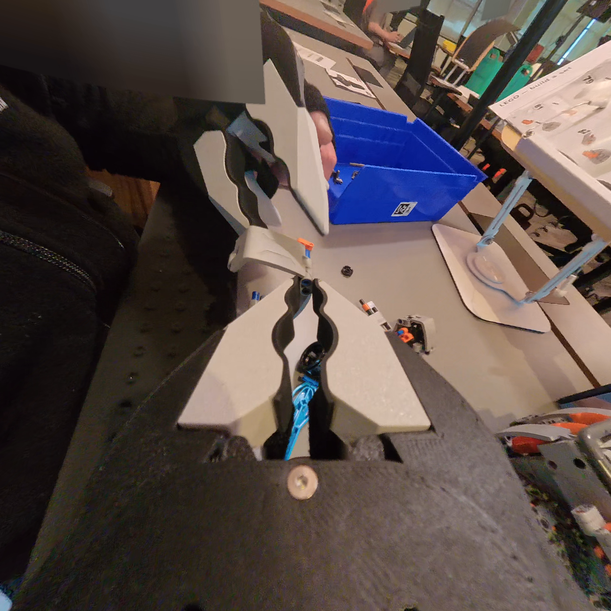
[request] The surface at (x=562, y=235) — depth, in metres?
[reply] 2.340 meters
[request] So how far is the surface at (x=279, y=451) from the surface at (x=281, y=566), in metres?
[reply] 0.179 meters
[request] need distance the surface at (x=562, y=235) to the surface at (x=122, y=351)
Measure in metres.
[reply] 3.353 meters
[request] For this image, is the camera closer to the surface at (x=281, y=566) or not, when compared with the surface at (x=214, y=321)? (yes/no)
[reply] Yes
[request] Quick check: how far is the surface at (x=427, y=131) from the surface at (x=455, y=106), in metres?
[reply] 2.579 meters
